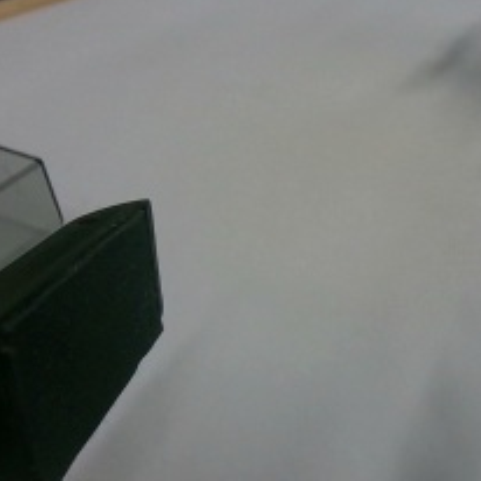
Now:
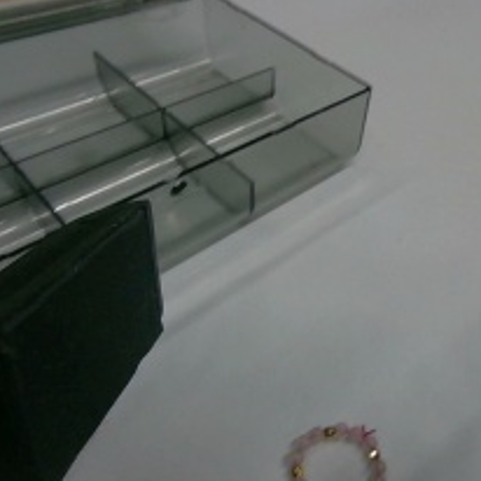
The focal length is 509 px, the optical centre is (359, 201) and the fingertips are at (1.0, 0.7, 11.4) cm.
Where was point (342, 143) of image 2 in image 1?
[40, 217]
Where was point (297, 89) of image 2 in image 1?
out of view
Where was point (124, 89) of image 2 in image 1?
out of view
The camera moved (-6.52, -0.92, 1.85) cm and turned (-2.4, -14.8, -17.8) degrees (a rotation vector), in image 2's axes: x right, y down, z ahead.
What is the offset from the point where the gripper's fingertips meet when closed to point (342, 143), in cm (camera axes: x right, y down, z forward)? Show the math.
In image 1: (40, 217)
Lens distortion: small
Without the rotation = (40, 217) rotated by (2.4, 14.8, 17.8) degrees = (210, 127)
Disparity in x = 210 - 342 = -132 px
Pixels from centre = 210 - 359 = -149 px
Depth = (focal length * move right - pixels from centre * move ahead) / disparity = (509 * (-6.52) - (-149) * 1.85) / (-132) = (-3318.68 - (-275.65)) / (-132) = -3043.03 / (-132) = 23.1 cm
Right of the camera = (x - centre x) * depth / focal length = (342 - 359) * 23.1 / 509 = -0.8 cm
Down from the camera = (y - centre y) * depth / focal length = (143 - 201) * 23.1 / 509 = -2.6 cm
Offset = (right, down, depth) - fingertips = (-0.8, -2.6, 23.1) - (1.0, 0.7, 11.4) = (-1.8, -3.3, 11.7) cm
Would the fingertips close on that exact spot? no
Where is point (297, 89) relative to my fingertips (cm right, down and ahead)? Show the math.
In image 1: out of view, so can't triangulate
Depth: about 24.1 cm
Right of the camera = (x - centre x) * depth / focal length = (297 - 359) * 24.1 / 509 = -2.9 cm
Down from the camera = (y - centre y) * depth / focal length = (89 - 201) * 24.1 / 509 = -5.3 cm
Offset = (right, down, depth) - fingertips = (-2.9, -5.3, 24.1) - (1.0, 0.7, 11.4) = (-3.9, -6.0, 12.7) cm
Would the fingertips close on that exact spot? no
